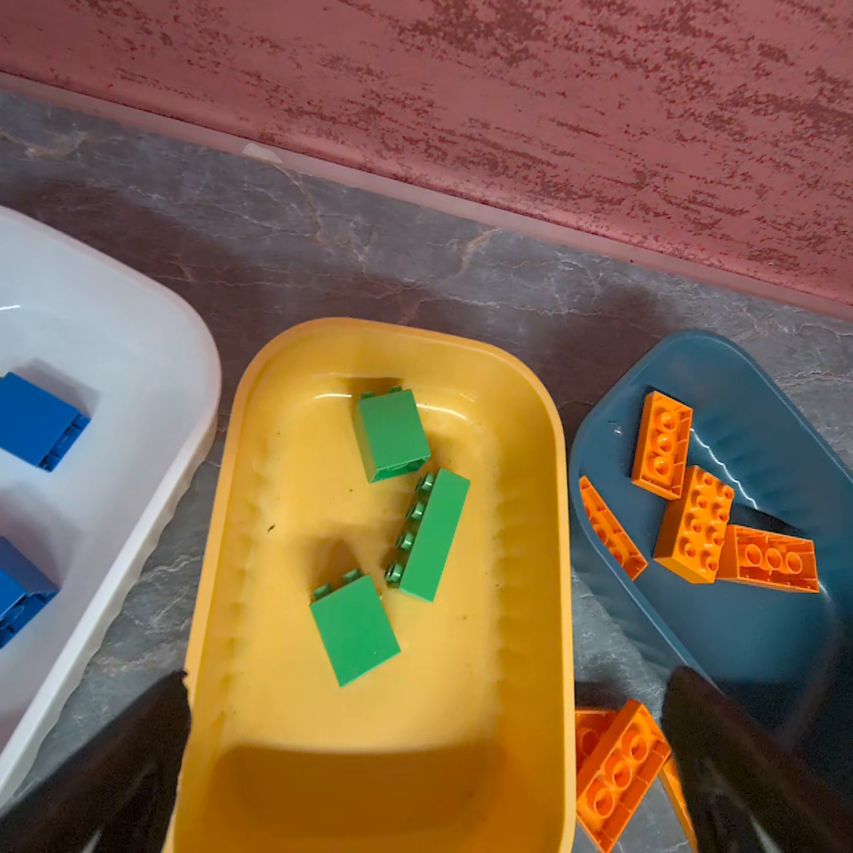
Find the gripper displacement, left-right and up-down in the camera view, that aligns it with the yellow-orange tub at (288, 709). 6.8 cm left, 14.1 cm down
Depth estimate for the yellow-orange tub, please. 24.2 cm
